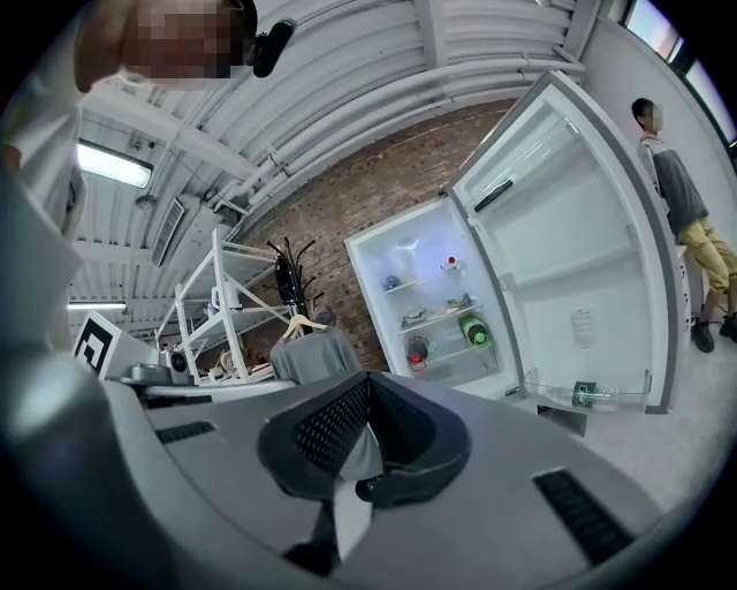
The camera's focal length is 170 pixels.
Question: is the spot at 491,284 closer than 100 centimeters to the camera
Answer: Yes

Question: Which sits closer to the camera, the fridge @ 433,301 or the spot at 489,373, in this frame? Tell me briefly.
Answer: Going with the spot at 489,373.

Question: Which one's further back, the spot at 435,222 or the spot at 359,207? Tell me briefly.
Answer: The spot at 359,207 is further.

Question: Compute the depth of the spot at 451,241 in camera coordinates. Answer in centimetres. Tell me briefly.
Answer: Maybe 78.0 centimeters.

